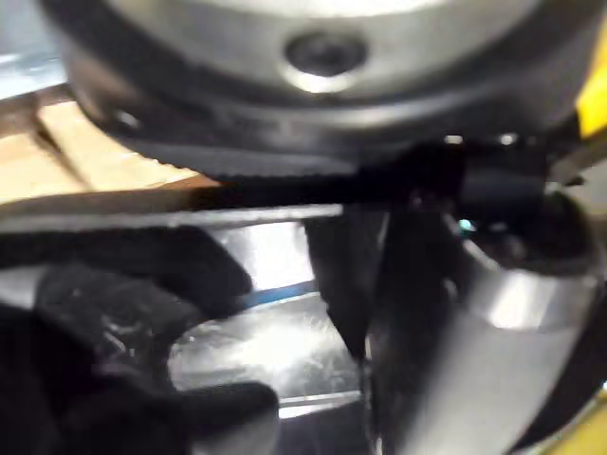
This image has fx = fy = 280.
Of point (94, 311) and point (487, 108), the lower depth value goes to point (487, 108).
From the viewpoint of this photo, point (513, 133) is 80 millimetres away.
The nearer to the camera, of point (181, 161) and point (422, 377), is point (422, 377).
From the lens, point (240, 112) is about 75 millimetres away.
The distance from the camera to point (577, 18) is 73 millimetres.
